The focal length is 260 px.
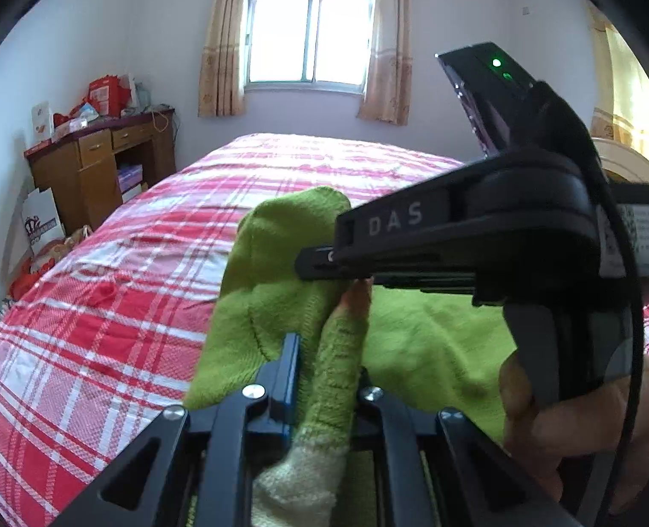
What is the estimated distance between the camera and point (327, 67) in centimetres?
163.7

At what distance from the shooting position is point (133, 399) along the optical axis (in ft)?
0.355

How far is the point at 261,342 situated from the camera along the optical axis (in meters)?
0.110

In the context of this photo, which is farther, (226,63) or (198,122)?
(198,122)

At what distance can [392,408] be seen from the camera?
70 millimetres

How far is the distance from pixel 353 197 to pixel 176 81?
214.0 cm

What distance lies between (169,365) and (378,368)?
131 millimetres

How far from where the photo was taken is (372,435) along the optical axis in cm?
6.3

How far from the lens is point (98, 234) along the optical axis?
0.283 m

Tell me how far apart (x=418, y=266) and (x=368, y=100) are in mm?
2029

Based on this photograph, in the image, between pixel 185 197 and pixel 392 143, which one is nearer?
pixel 185 197

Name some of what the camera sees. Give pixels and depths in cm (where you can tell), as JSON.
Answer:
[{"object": "curtained window", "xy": [308, 38]}, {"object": "pale striped cuff", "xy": [308, 468], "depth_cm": 6.0}, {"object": "brown desk", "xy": [95, 174]}, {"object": "white paper bag", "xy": [42, 227]}]

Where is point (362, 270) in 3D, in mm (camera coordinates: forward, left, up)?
(90, -13, -2)

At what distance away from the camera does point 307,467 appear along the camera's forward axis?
0.060m

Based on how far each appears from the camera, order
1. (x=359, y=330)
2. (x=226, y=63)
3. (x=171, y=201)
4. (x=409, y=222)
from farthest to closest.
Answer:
1. (x=226, y=63)
2. (x=171, y=201)
3. (x=359, y=330)
4. (x=409, y=222)

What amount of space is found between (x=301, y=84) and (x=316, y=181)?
1703 millimetres

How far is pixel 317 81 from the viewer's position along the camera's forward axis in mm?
1667

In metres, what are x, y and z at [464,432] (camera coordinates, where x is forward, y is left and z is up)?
(0.055, -0.040, -0.047)
